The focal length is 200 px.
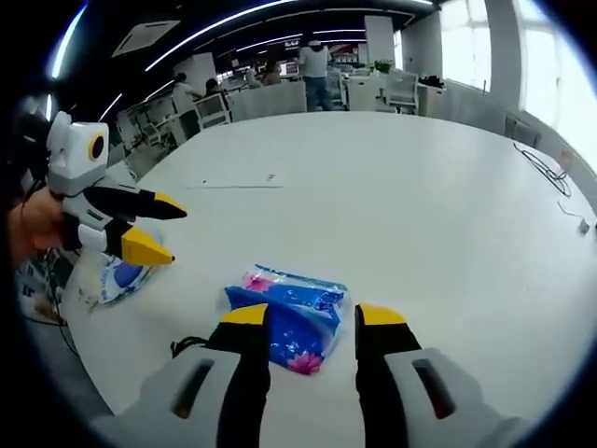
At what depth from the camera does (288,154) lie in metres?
0.495

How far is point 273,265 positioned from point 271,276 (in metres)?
0.018

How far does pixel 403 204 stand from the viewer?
0.308 meters

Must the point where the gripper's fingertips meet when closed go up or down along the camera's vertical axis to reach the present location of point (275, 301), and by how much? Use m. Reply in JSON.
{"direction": "down", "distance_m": 0.030}

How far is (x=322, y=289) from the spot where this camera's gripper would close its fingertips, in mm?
92

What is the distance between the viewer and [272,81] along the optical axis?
2.096 m

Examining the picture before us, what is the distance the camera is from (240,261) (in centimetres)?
26.7

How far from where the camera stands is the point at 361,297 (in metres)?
0.209

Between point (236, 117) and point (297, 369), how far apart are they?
46.94 inches

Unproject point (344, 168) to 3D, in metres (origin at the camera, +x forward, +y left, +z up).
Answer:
(0.411, -0.079, 0.109)

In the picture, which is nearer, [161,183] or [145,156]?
[161,183]

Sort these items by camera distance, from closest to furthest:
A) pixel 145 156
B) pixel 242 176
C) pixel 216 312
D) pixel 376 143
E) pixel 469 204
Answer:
1. pixel 216 312
2. pixel 469 204
3. pixel 242 176
4. pixel 376 143
5. pixel 145 156

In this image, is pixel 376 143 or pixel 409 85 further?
pixel 409 85

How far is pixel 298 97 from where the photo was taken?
89.7 centimetres

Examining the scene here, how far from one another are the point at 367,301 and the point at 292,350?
0.098 meters

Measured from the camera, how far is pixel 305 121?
711 millimetres

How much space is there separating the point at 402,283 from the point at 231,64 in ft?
12.454

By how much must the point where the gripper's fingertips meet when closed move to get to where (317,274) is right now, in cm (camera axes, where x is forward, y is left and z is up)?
(11.1, -0.1, -1.5)

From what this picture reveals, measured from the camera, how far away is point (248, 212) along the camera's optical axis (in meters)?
0.344

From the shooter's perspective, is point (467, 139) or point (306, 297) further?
point (467, 139)

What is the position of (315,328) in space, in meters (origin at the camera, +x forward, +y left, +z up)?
(0.170, -0.008, -0.106)

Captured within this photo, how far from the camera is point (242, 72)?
2.582 m

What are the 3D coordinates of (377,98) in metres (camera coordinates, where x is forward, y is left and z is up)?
(2.381, -1.021, 1.772)

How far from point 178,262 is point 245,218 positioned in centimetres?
14.5

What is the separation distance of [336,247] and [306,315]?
4.46 inches

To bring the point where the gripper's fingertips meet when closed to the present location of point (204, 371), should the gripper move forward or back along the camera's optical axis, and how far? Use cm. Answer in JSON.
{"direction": "back", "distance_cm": 8.0}

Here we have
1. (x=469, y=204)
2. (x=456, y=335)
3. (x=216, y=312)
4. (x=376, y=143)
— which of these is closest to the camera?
(x=456, y=335)
